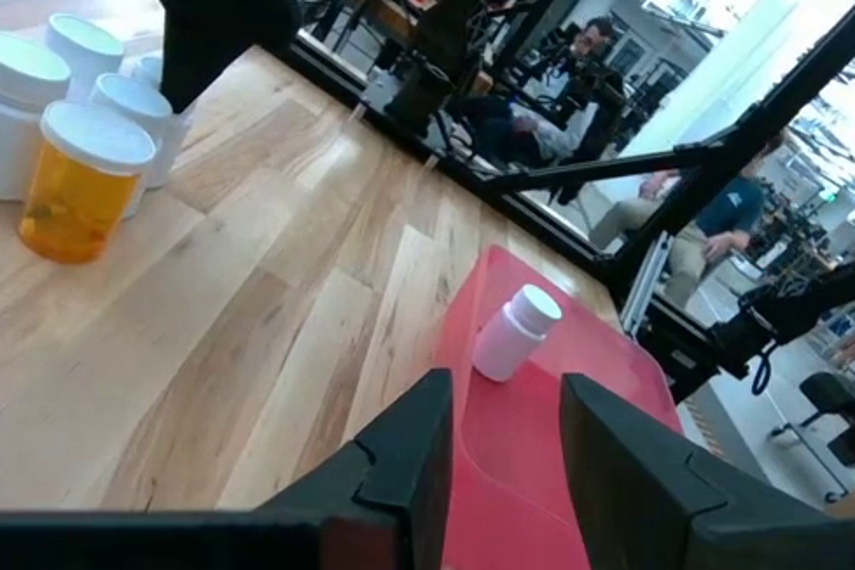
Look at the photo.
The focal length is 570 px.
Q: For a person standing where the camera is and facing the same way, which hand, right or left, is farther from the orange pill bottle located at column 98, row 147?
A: right
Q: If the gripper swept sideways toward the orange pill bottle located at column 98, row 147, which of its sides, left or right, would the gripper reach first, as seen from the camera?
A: right
